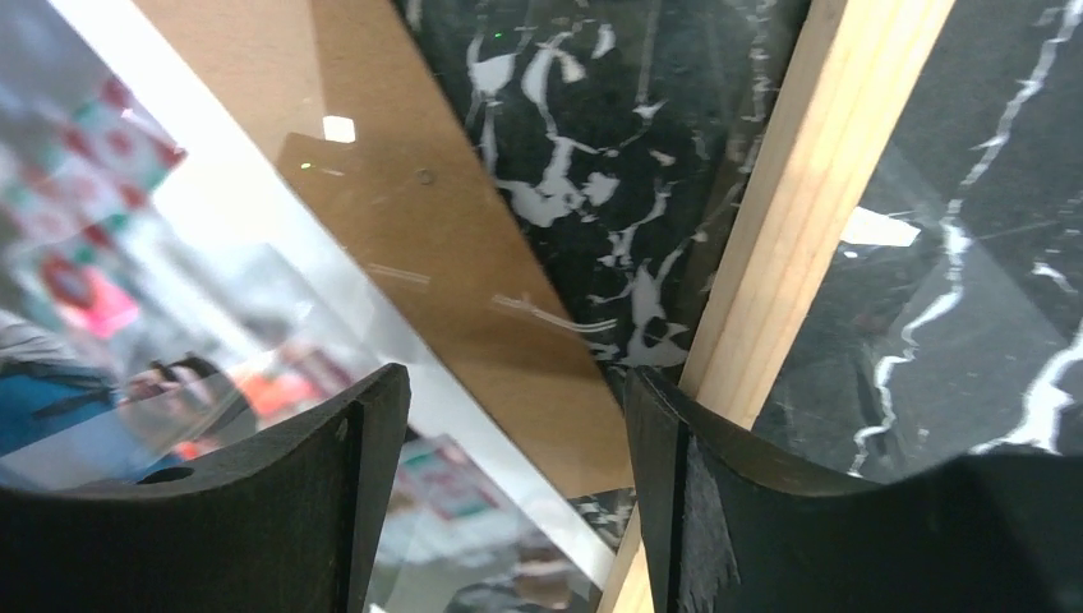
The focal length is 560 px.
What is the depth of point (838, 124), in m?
0.096
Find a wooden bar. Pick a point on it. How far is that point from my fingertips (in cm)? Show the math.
Where the fingertips would meet: at (513, 377), depth ≈ 14.9 cm
Wooden bar: at (866, 38), depth ≈ 9.0 cm
Forward = object depth − fingertip depth = 9.0 − 14.9 = -5.9 cm
Right of the fingertips ≈ 6.1 cm
Down from the fingertips ≈ -6.2 cm
Distance = √(forward² + right² + down²) = √((-5.9)² + 6.1² + (-6.2)²) = 10.5 cm
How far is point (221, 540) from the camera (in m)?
0.063
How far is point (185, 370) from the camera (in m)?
0.180
